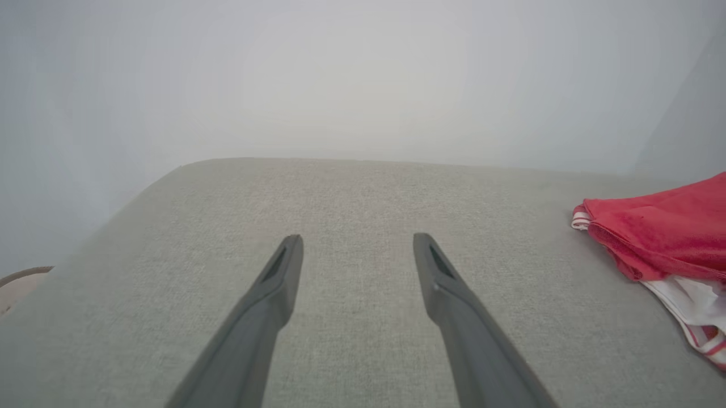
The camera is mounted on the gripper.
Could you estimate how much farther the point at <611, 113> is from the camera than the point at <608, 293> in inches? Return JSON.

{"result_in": 14.4}

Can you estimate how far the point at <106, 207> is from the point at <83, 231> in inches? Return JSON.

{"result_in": 3.1}

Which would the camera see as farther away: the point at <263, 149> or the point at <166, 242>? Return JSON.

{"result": "point at <263, 149>"}

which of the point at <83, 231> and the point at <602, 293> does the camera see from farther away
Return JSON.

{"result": "point at <83, 231>"}

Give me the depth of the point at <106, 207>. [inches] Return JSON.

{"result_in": 28.7}

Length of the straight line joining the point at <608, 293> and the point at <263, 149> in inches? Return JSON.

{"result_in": 24.8}

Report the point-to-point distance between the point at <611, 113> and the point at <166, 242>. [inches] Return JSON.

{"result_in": 33.5}

